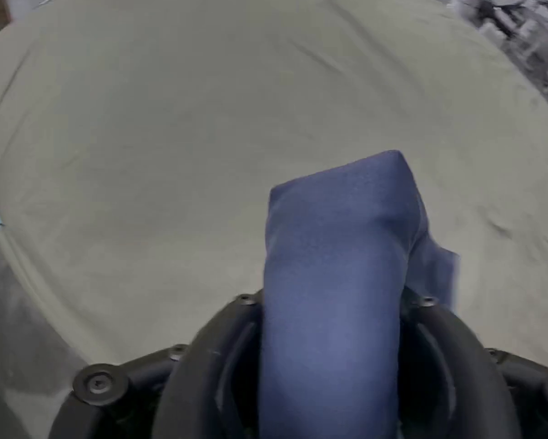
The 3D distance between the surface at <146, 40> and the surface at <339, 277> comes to 33 centimetres.
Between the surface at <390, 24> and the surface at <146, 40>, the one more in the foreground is the surface at <146, 40>.
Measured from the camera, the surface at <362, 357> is 8 centimetres away.
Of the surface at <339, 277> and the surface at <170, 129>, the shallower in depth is the surface at <339, 277>.
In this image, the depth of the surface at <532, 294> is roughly 23 centimetres.
